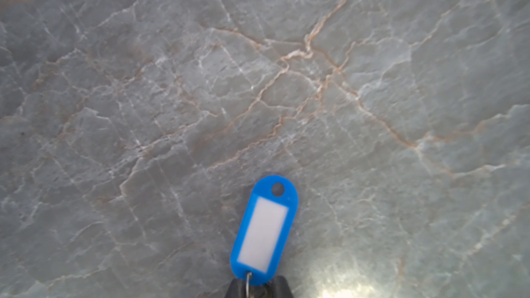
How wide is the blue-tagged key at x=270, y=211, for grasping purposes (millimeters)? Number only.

22

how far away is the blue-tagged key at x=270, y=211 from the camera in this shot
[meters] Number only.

0.097

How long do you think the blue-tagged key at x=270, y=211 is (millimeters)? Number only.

43

